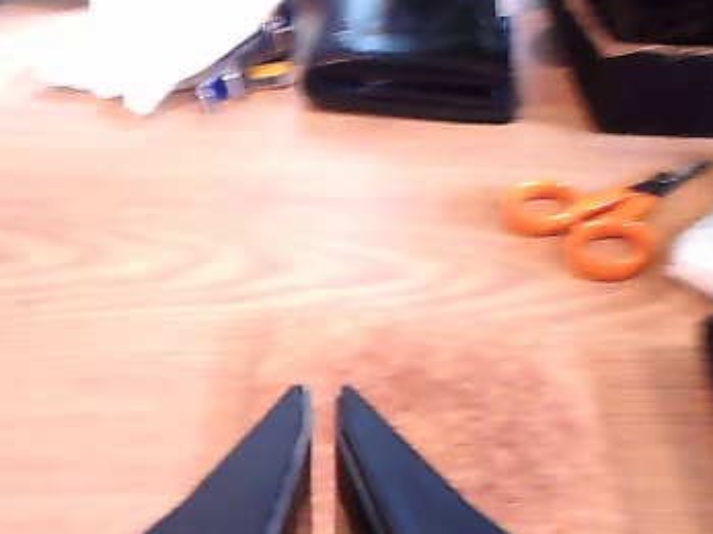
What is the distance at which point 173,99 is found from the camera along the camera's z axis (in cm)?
40.6

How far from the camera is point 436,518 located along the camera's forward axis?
94mm

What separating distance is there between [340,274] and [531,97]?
0.156m

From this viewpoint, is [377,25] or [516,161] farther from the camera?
[377,25]

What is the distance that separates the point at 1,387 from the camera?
0.273m

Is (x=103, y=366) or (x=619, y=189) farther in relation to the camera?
(x=619, y=189)

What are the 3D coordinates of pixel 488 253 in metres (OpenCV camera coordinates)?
(0.046, -0.005, 0.329)

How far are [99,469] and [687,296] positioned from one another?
19.2 centimetres

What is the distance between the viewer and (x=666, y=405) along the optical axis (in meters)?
0.274

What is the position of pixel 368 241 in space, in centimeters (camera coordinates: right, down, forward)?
(0.4, -0.9, 33.2)

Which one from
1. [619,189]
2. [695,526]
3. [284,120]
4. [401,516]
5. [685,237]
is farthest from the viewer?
[284,120]

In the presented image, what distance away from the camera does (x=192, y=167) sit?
36.4 centimetres

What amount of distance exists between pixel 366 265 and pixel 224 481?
221 mm

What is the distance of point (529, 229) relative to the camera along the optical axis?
335 millimetres

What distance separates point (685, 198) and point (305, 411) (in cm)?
27.4

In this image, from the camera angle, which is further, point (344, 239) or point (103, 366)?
point (344, 239)

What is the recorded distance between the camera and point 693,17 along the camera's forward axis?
0.446 m

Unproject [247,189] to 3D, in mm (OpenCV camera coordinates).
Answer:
(-42, -30, 354)

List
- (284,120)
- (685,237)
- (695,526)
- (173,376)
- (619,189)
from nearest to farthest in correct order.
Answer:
(695,526) → (173,376) → (685,237) → (619,189) → (284,120)

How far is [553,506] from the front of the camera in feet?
0.796

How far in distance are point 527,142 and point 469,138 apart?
23 millimetres

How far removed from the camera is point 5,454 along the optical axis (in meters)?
0.254

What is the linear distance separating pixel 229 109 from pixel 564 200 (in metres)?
0.147
